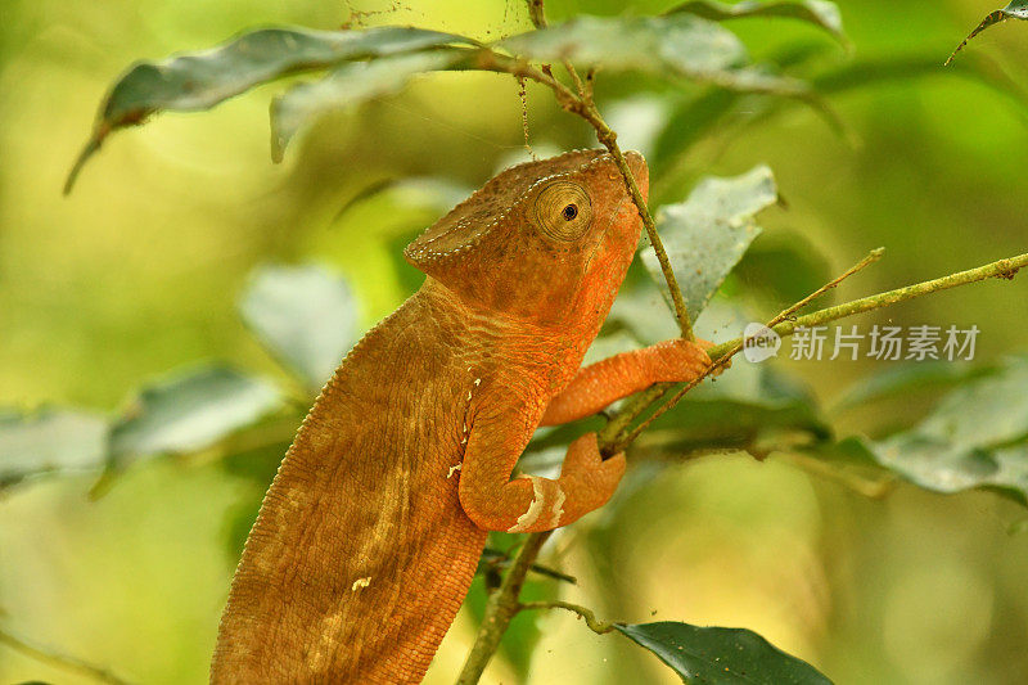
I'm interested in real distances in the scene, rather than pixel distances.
Distance between the point at x=194, y=429 and the point at x=357, y=454 please
13.5 centimeters.
Compute the depth of the point at x=194, y=429 in camera coordinates.
58.1 centimeters.
Checking: how far is the thin branch @ x=607, y=142 from my camera right now?
38.9 centimeters.
Need depth of the point at x=423, y=381 from the camera.
48.0 centimeters.
In terms of distance from the camera, does the green leaf @ x=242, y=72 exceed the point at x=406, y=505? (yes/no)
No.
Quick one: depth of the point at x=357, y=454?
47.4 centimeters.
Any idea how far the green leaf @ x=242, y=72 is from the thin branch @ x=607, y=142?
10.4 centimeters.
